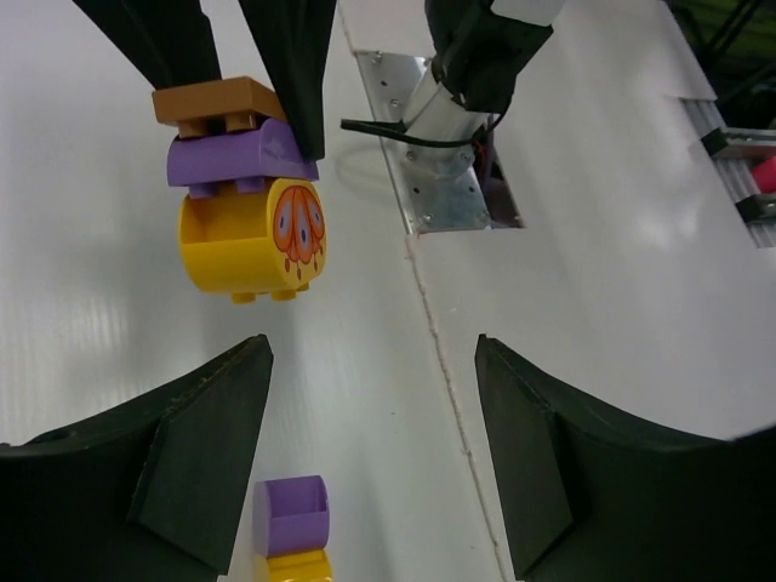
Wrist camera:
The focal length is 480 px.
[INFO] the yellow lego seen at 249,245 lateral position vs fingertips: Left by 4 cm
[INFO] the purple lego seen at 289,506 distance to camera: 25 cm
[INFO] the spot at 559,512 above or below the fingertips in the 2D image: Below
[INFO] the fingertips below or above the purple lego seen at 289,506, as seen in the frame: Above
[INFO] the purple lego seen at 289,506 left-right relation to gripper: Left
